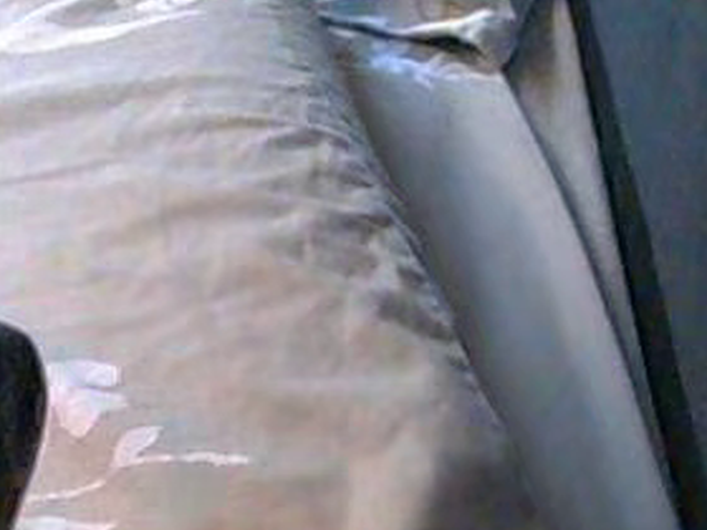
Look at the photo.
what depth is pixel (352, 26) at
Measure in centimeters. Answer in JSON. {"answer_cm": 62.9}
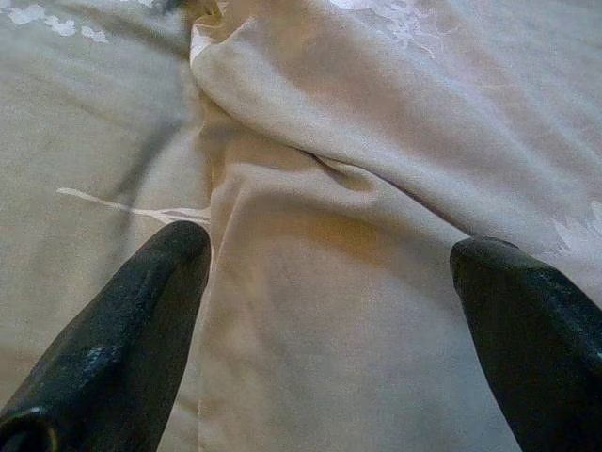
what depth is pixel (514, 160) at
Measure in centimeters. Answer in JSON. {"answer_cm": 15.8}
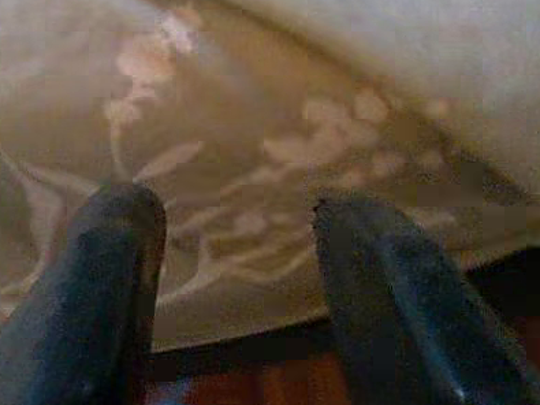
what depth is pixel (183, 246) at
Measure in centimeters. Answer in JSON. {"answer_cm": 18.5}
